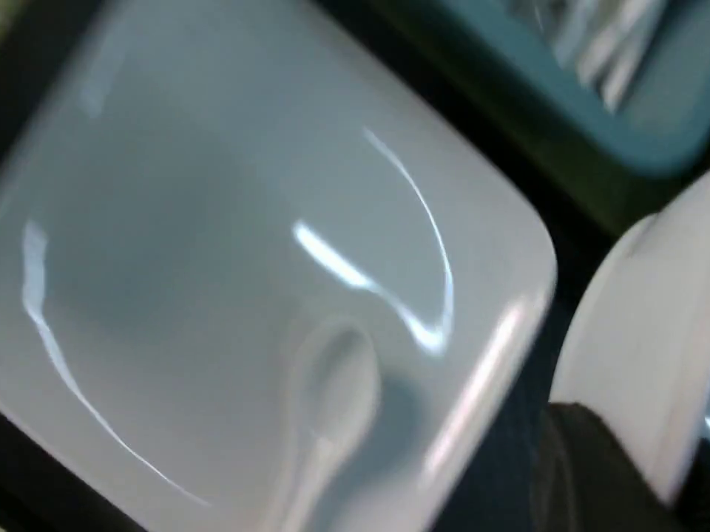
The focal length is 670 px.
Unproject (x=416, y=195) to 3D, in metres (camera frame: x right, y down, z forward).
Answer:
(0.032, -0.037, 0.354)

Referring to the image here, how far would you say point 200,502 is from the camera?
12.92 inches

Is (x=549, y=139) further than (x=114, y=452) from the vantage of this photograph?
Yes

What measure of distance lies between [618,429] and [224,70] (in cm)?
28.5

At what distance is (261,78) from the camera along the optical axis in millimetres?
340

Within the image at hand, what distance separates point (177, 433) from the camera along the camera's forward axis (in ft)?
1.085

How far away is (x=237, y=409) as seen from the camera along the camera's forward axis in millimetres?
338

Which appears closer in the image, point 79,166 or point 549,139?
point 79,166

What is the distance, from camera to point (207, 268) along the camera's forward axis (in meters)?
0.338

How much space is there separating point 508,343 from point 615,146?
0.118 meters

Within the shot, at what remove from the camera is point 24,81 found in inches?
12.70

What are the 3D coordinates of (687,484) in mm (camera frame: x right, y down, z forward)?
(42, 28, 85)

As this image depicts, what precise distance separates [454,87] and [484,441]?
0.190 m

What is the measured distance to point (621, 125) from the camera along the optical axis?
0.293 meters

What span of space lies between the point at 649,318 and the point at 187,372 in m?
0.269

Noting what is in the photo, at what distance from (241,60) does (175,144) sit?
0.053 metres

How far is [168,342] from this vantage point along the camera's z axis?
1.092ft

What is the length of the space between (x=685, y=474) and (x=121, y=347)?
0.944 ft

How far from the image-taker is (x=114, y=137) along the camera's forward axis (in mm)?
326

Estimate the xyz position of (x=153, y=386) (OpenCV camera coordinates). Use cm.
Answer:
(-9.9, 5.9, 33.0)
